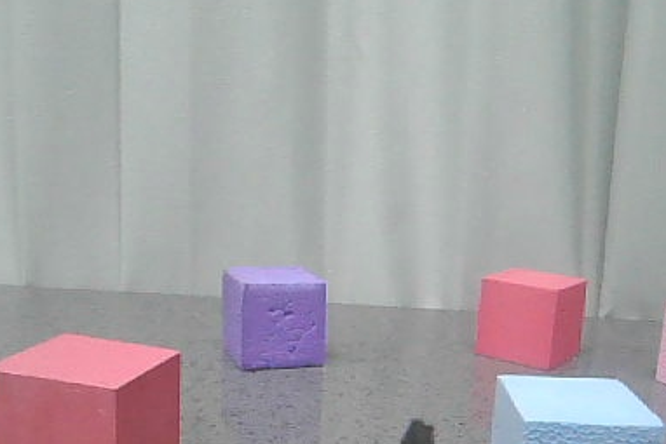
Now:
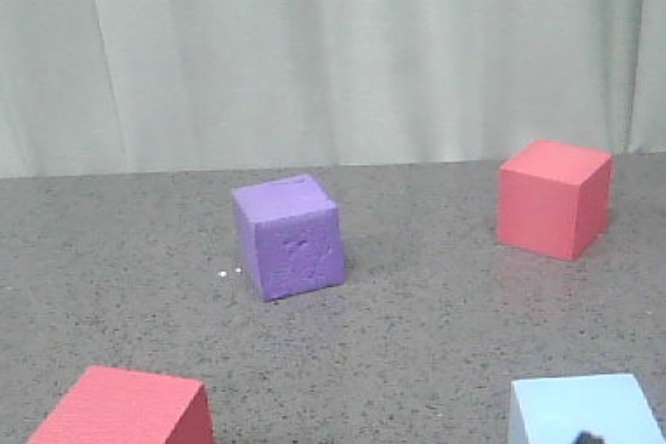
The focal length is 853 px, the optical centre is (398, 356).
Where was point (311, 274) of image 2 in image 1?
[292, 349]
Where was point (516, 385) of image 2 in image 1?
[503, 380]
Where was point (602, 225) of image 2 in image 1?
[578, 349]
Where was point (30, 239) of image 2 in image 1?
[12, 318]
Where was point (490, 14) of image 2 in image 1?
[477, 175]
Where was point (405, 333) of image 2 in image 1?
[383, 399]
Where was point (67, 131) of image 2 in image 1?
[69, 244]
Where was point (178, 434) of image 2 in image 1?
[148, 384]
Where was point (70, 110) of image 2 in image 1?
[76, 224]
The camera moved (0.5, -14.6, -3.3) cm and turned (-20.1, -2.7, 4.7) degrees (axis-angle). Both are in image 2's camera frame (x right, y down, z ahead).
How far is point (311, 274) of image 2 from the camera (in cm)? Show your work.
In image 1: (292, 349)
Lens distortion: small
With the camera's turn undone = (292, 349) rotated by (20.1, 2.7, -4.7) degrees = (314, 45)
Parallax in y = 45 - 274 = -229 px
Pixels from centre = 45 - 356 = -311 px
Depth = (focal length · move down - pixels from centre · move ahead) / parallax = (853 · (-14.6) - (-311) · (-3.3)) / (-229) = (-12453.8 - 1026.3) / (-229) = -13480.1 / (-229) = 58.9 cm
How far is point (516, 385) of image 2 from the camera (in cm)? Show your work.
In image 1: (503, 380)
Lens distortion: small
With the camera's turn undone = (503, 380) rotated by (20.1, 2.7, -4.7) degrees = (540, 59)
Parallax in y = 59 - 385 = -326 px
Pixels from centre = 59 - 356 = -297 px
Depth = (focal length · move down - pixels from centre · move ahead) / parallax = (853 · (-14.6) - (-297) · (-3.3)) / (-326) = (-12453.8 - 980.1) / (-326) = -13433.9 / (-326) = 41.2 cm
